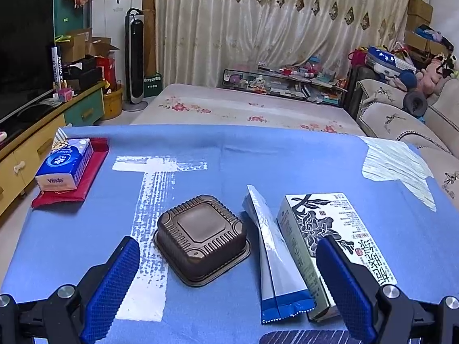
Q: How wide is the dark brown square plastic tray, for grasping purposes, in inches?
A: 2.7 in
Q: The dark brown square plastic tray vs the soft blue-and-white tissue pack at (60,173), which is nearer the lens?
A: the dark brown square plastic tray
